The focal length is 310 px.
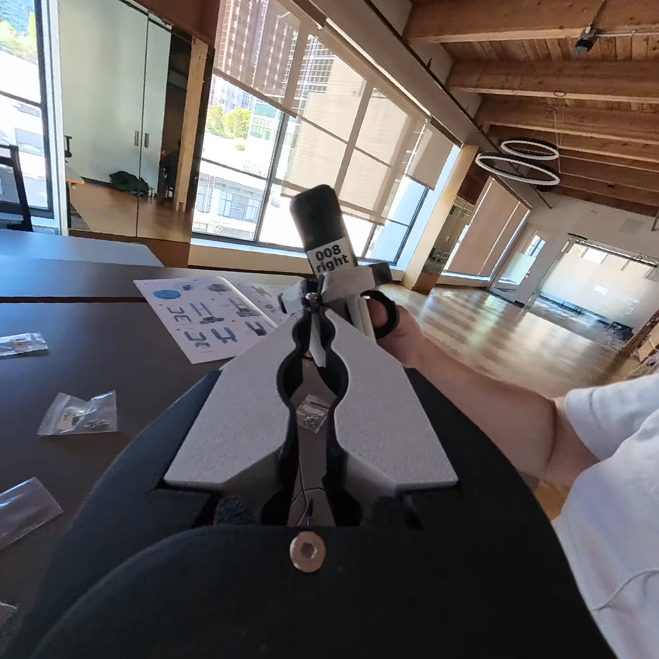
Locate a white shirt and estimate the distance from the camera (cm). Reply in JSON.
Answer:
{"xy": [631, 487], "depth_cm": 23.7}

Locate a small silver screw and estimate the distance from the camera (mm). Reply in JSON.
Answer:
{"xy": [311, 296], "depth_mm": 145}

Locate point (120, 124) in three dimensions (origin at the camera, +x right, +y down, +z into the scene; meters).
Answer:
(-1.578, -1.543, 2.283)

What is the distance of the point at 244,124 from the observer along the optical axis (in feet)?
11.199

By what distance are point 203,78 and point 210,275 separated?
105.43 inches

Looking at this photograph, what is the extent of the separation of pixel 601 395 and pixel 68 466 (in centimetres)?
51.4

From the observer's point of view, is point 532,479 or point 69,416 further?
point 532,479

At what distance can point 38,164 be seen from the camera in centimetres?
250.1

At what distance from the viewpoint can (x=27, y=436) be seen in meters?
0.254

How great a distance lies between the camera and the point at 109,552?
51 millimetres

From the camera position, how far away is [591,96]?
11.915 ft

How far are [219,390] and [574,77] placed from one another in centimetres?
539.1

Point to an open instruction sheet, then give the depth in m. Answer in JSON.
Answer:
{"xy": [210, 314], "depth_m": 0.550}

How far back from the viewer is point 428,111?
178.44 inches

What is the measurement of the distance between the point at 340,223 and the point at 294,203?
45 millimetres

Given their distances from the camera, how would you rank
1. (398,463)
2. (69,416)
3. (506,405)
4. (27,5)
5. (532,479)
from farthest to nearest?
(27,5) > (532,479) > (506,405) > (69,416) > (398,463)

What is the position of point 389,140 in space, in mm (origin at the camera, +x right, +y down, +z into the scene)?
(920, -2922, 4865)

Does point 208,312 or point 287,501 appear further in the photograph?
point 208,312

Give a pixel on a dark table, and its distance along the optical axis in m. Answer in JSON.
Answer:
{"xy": [52, 372], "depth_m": 0.322}

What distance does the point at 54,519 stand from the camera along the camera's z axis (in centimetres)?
21.0

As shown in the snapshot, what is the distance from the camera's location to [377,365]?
0.319 ft
